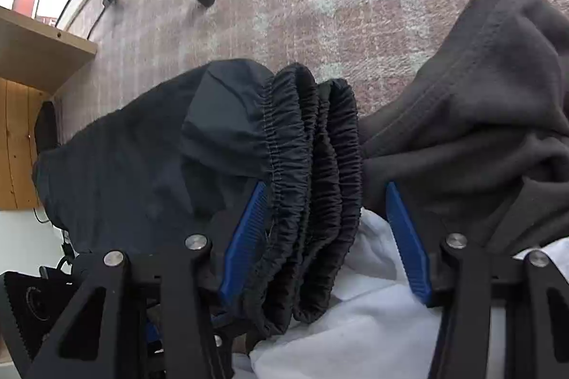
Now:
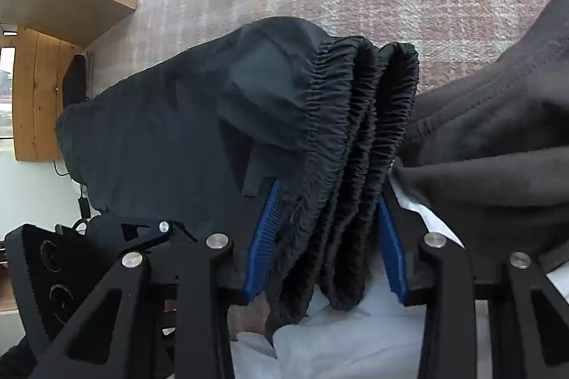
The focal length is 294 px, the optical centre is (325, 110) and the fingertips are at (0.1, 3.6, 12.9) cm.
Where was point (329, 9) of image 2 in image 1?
[260, 43]
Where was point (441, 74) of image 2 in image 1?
[361, 91]
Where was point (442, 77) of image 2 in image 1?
[362, 94]
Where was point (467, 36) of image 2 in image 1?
[381, 52]
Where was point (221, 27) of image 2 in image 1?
[171, 68]
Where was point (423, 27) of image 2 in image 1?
[341, 50]
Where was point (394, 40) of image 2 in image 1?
[317, 67]
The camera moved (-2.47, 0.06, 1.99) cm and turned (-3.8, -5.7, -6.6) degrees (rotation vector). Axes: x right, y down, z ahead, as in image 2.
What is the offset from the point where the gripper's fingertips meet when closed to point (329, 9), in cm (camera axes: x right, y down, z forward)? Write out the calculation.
Match in image 1: (260, 43)
Lens distortion: too large to triangulate
Depth ≈ 19.8 cm
Right of the camera ≈ 0.3 cm
Down from the camera ≈ -7.1 cm
Offset = (right, down, depth) - fingertips = (0.3, -7.1, 19.8) - (0.1, 3.6, 12.9) = (0.2, -10.7, 6.9) cm
Between the fingers? no
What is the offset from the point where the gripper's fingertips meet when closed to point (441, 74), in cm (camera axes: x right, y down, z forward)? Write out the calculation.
Match in image 1: (361, 91)
Lens distortion: too large to triangulate
Depth ≈ 16.1 cm
Right of the camera ≈ 6.8 cm
Down from the camera ≈ -2.1 cm
Offset = (right, down, depth) - fingertips = (6.8, -2.1, 16.1) - (0.1, 3.6, 12.9) = (6.7, -5.7, 3.2) cm
Between the fingers? no
